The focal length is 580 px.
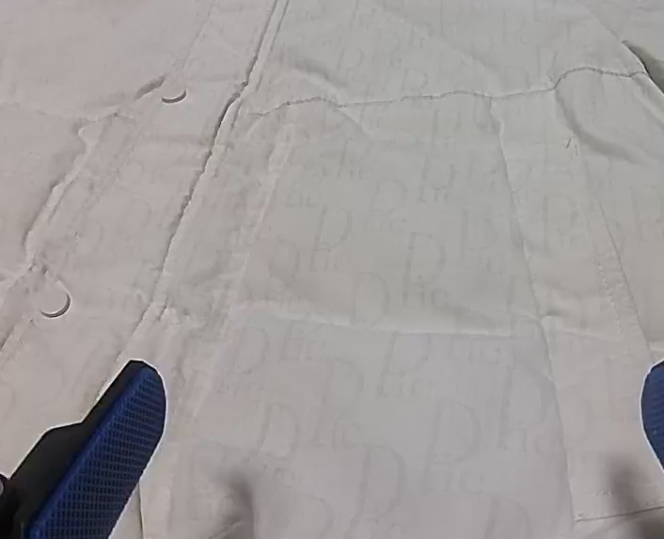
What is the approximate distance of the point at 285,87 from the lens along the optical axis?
29.9 cm

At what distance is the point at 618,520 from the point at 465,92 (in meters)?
0.209

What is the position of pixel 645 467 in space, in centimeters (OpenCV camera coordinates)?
(9.0, 6.1, 14.7)

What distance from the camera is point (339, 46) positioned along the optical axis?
0.312 m

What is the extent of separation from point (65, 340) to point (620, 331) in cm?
21.0

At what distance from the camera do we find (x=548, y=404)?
6.57 inches

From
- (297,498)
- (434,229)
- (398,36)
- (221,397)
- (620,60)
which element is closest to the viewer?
(297,498)

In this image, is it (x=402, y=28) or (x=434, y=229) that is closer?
(x=434, y=229)

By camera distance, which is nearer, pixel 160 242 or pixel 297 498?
pixel 297 498

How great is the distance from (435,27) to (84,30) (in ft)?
0.845

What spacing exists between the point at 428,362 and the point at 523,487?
5.1 cm

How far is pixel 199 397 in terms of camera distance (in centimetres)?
19.4

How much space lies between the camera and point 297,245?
0.229 m

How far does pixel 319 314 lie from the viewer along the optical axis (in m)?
0.206

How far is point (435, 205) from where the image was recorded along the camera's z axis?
0.229m

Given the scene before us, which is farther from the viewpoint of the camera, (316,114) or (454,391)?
(316,114)

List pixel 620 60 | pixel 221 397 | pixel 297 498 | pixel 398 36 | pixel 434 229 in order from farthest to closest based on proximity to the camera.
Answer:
1. pixel 398 36
2. pixel 620 60
3. pixel 434 229
4. pixel 221 397
5. pixel 297 498

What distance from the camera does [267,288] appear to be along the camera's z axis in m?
0.219

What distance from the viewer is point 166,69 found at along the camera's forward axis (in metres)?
0.332

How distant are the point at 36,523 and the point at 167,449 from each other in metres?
0.115

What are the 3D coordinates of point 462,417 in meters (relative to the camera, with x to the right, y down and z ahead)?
(0.039, 0.045, 0.170)

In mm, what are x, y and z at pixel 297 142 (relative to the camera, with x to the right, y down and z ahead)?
(-17, -60, 271)

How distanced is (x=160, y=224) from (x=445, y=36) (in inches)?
7.27
